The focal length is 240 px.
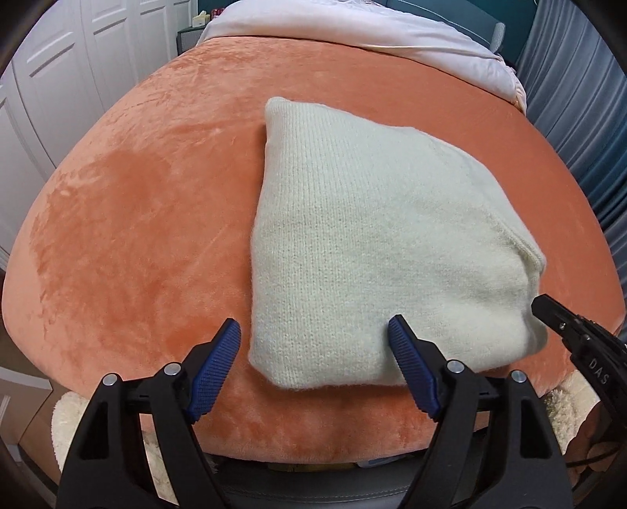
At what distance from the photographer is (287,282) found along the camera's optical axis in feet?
0.40

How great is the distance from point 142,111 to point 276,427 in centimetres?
48.4

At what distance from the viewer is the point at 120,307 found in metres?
0.15

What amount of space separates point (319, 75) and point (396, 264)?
47.8 centimetres

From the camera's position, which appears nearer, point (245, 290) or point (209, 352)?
point (209, 352)

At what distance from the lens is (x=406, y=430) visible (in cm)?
14.4

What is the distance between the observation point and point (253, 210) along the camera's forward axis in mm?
213

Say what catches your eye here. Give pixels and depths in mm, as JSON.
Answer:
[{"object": "orange plush blanket", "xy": [137, 235], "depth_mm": 179}, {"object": "cream knitted sweater", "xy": [376, 243], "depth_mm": 134}]

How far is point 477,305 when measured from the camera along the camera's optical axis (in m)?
0.14

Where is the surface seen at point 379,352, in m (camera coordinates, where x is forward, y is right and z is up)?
(0.115, 0.034, -0.050)

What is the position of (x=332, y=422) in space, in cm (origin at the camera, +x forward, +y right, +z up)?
(14.3, 1.3, -12.0)

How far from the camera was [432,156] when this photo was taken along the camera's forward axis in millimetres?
184

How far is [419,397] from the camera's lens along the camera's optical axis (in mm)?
73

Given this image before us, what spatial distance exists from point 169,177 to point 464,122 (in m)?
0.59

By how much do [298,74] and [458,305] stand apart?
50.6 cm

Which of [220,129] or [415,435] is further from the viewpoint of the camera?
[220,129]

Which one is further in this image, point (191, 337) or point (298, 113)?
point (298, 113)

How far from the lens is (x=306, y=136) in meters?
0.16
